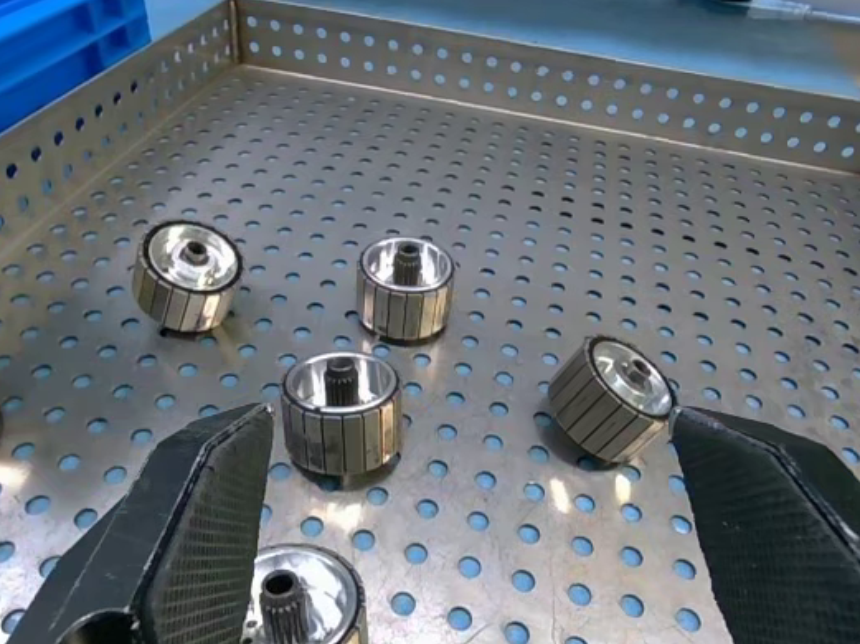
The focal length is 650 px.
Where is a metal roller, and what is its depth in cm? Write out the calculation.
Position in the image: (611, 397)
Endpoints: (568, 360), (651, 438)
Span in the image = √((651 − 568)² + (438 − 360)²) = 114 px
Real span ≈ 3.5 cm
Distance = focal length × real span / span in the image = 650 × 3.5 / 114 = 20.0 cm
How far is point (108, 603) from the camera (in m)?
0.058
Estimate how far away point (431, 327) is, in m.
0.242
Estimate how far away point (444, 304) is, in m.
0.240
